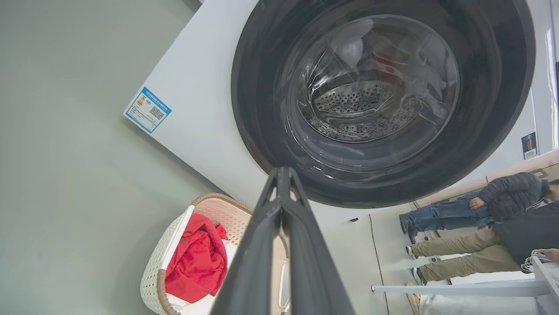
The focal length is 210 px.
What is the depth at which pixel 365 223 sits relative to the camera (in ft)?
5.139

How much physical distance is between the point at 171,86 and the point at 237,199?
0.319m

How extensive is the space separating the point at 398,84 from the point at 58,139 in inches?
25.91

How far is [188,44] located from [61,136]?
0.320 metres

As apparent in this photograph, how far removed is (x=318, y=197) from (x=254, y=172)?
0.165 m

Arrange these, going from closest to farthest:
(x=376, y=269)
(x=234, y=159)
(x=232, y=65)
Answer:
(x=232, y=65) < (x=234, y=159) < (x=376, y=269)

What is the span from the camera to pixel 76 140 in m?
0.424

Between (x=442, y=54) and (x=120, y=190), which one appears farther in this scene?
(x=120, y=190)

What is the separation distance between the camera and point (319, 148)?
475 mm

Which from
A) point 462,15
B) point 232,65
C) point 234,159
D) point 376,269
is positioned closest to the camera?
point 462,15

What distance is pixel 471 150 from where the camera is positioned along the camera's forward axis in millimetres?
378

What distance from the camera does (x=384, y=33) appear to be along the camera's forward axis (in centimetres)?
30.5

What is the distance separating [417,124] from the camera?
1.349ft

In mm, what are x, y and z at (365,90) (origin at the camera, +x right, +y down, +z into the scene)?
(164, -146, 403)

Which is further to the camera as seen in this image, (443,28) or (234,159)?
(234,159)

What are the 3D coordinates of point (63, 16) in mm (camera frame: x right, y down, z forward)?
(-553, -383, 499)

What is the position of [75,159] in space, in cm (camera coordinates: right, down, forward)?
(-40.8, -1.4, 40.8)

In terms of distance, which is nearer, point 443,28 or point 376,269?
point 443,28

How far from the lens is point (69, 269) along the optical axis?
0.331m

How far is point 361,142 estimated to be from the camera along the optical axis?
0.478 meters

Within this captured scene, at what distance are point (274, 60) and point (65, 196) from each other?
44.3 cm

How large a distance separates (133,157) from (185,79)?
24.8 centimetres

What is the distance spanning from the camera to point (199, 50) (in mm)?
360
